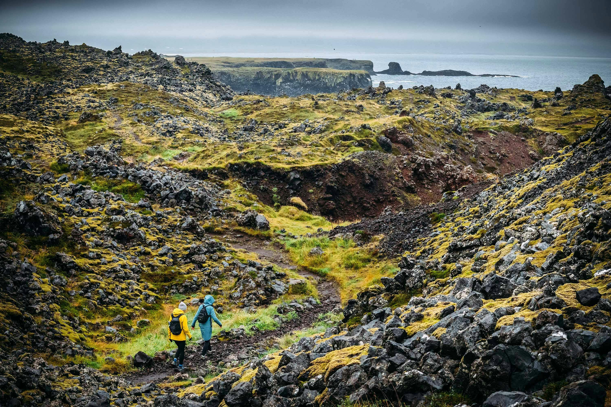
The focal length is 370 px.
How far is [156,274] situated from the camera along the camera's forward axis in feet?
73.7

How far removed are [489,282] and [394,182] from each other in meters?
40.0

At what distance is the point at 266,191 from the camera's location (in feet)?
145

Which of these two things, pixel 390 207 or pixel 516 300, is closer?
pixel 516 300

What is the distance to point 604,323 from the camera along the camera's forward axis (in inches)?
244

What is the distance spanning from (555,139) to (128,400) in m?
82.6

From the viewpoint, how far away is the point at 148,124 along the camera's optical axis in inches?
2509

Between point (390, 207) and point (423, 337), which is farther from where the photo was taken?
point (390, 207)

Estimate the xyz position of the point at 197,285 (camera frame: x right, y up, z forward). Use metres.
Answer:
(-6.65, -5.06, 22.53)

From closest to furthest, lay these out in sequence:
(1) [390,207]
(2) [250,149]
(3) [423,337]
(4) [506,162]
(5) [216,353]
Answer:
(3) [423,337] → (5) [216,353] → (1) [390,207] → (2) [250,149] → (4) [506,162]

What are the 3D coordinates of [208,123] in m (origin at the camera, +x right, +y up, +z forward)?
(-18.53, 15.24, 69.69)

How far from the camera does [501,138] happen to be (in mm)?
70750

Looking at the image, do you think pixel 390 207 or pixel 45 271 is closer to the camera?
pixel 45 271

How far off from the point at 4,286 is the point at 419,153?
2029 inches

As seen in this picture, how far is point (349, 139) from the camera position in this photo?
188 ft

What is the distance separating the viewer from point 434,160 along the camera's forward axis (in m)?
54.3

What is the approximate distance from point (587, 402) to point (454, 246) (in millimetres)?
13841

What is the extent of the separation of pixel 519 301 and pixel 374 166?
43.1m

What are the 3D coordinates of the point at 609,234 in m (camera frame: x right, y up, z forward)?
(7.54, -0.78, 9.09)

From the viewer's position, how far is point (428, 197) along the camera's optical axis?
48.8 meters

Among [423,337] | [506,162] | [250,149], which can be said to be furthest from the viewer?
[506,162]

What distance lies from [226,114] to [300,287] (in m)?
63.4

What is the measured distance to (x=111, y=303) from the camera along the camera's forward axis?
18766mm
